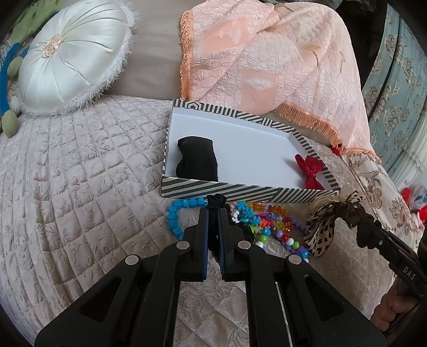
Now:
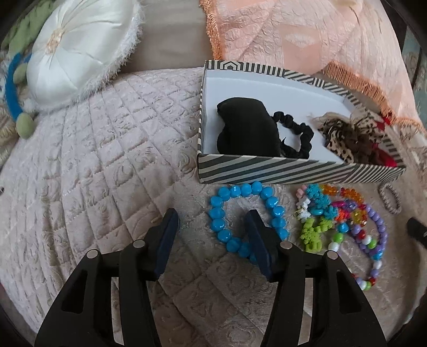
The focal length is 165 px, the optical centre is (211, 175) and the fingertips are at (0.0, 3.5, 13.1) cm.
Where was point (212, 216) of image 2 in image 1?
[169, 218]
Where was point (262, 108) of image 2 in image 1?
[210, 147]
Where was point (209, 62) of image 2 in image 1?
[176, 101]
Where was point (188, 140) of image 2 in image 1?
[154, 165]
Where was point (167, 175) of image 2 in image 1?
[138, 189]
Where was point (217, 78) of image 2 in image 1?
[181, 114]
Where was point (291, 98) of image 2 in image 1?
[240, 135]
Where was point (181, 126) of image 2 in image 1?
[149, 154]
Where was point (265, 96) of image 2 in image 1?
[218, 133]
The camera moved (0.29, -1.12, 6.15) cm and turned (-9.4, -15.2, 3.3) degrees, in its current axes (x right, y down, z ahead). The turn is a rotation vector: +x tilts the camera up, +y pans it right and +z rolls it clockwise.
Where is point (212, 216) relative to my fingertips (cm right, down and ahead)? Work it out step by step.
Match in image 1: (169, 218)
Lens distortion: small
Corrected for the turn = (169, 218) rotated by (9.4, 15.2, -3.3) degrees = (216, 190)
Disparity in y = 190 - 216 = -26 px
Pixels from centre = 190 - 175 = 15 px
Depth = (focal length × move down - pixels from centre × move ahead) / disparity = (165 × (-1.12) - 15 × 6.15) / (-26) = (-184.8 - 92.25) / (-26) = -277.05 / (-26) = 10.7 cm
Right of the camera = (x - centre x) × depth / focal length = (212 - 211) × 10.7 / 165 = 0.1 cm
Down from the camera = (y - centre y) × depth / focal length = (216 - 175) × 10.7 / 165 = 2.7 cm
Offset = (right, down, depth) - fingertips = (0.1, 2.7, 10.7) - (0.0, 3.5, 13.1) = (0.1, -0.8, -2.4) cm
Would closing now pinch that exact spot? maybe
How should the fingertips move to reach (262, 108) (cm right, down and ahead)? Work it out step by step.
Match in image 1: (210, 147)
Lens distortion: small
Corrected for the turn = (210, 147) rotated by (9.4, 15.2, -3.3) degrees = (253, 115)
Disparity in x = 253 - 262 = -9 px, too small to triangulate
Depth ≈ 14.2 cm
Right of the camera ≈ 4.9 cm
Down from the camera ≈ -6.3 cm
Offset = (right, down, depth) - fingertips = (4.9, -6.3, 14.2) - (0.0, 3.5, 13.1) = (4.9, -9.8, 1.1) cm
Would closing now pinch that exact spot? no
